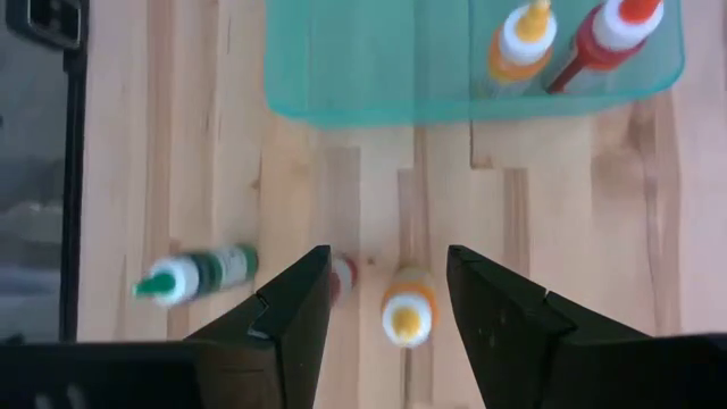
the yellow-topped bottle near x=520, y=47 vertical misalignment, end effector frame = Up: 6 centimeters.
fingertip-to-red-capped bottle near x=617, y=27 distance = 18 centimeters.
the yellow-topped bottle near x=520, y=47 offset from the fingertips along pointing direction = 11 centimeters.
the yellow-topped bottle near x=520, y=47 side relative to gripper (left/right) = Right.
